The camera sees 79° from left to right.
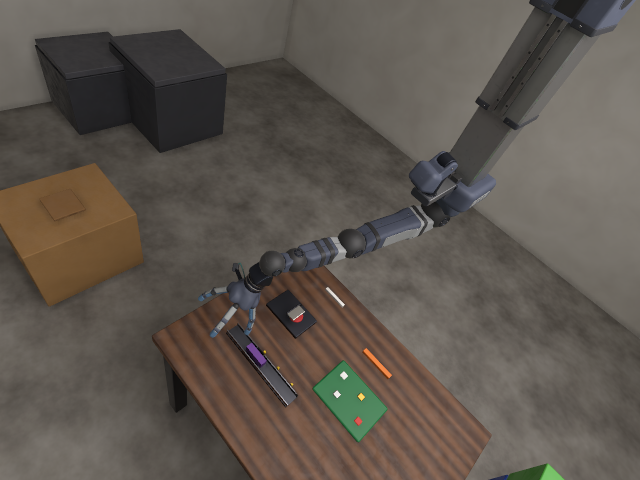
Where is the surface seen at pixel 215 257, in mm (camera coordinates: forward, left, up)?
(2377, 645, -108)

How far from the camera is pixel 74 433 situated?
164.2cm

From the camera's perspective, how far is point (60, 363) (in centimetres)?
179.6

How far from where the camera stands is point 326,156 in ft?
10.832

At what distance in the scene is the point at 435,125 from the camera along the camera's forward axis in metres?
3.295

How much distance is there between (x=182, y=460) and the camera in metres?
1.678

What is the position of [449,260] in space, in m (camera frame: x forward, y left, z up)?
(2.881, -0.969, -0.153)

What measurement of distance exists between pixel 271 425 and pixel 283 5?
12.623 feet

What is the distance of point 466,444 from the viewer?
4.272ft

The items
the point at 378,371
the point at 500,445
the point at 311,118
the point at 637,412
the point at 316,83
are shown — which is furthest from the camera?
the point at 316,83

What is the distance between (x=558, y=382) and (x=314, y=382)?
194.7cm

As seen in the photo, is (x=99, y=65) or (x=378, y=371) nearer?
(x=378, y=371)

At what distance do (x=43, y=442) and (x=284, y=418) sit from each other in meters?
1.140

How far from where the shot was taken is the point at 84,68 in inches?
97.61

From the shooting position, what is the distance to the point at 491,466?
1.999 m

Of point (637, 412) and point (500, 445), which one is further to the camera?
point (637, 412)

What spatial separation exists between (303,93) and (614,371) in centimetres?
343.2

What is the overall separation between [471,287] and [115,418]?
2301 mm

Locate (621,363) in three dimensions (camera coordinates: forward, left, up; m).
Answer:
(2.669, -2.090, -0.856)

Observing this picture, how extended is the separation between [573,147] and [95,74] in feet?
10.664

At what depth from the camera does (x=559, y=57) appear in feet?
2.752

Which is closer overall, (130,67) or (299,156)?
(130,67)

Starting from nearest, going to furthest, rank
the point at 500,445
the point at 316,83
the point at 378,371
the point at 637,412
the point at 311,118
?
the point at 378,371, the point at 500,445, the point at 637,412, the point at 311,118, the point at 316,83
